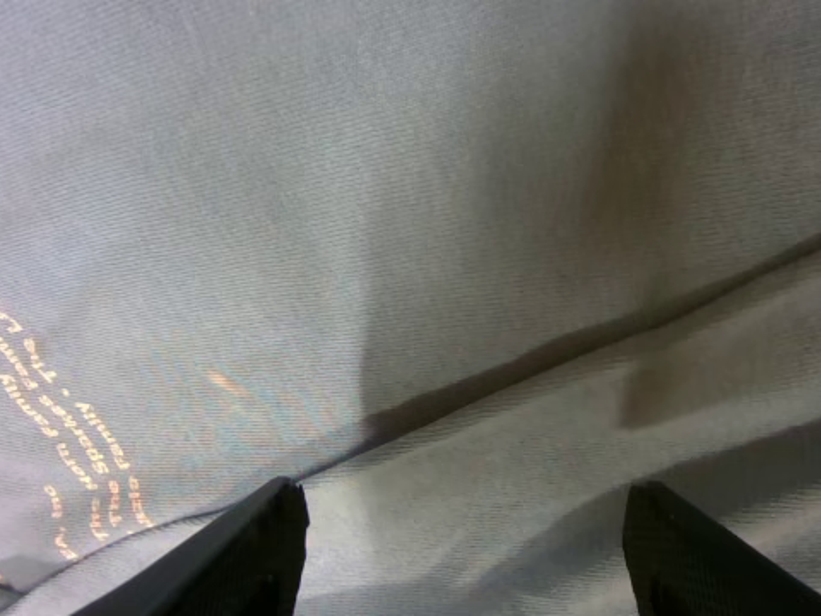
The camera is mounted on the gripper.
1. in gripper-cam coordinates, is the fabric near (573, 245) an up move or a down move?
up
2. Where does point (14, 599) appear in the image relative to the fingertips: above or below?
below
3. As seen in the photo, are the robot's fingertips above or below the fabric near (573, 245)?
below
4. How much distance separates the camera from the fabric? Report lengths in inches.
4.0 inches
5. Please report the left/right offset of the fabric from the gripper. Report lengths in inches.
right: 0.8 inches
